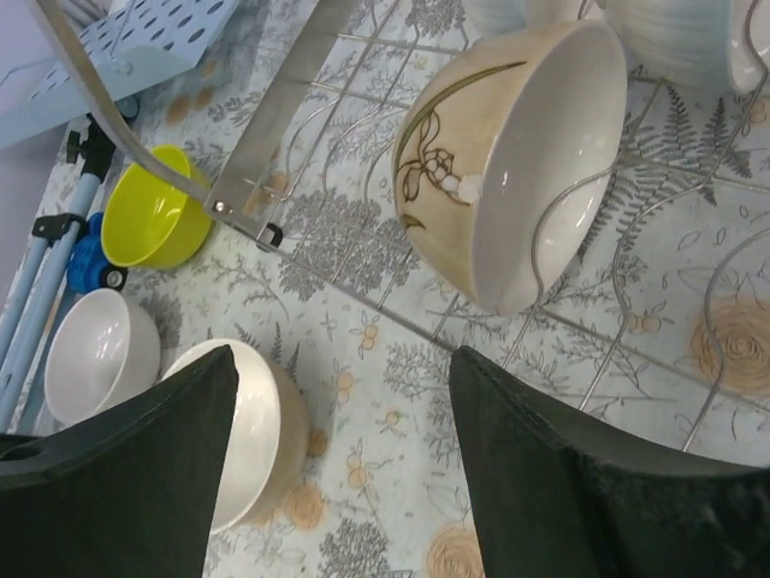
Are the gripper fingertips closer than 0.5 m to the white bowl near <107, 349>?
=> yes
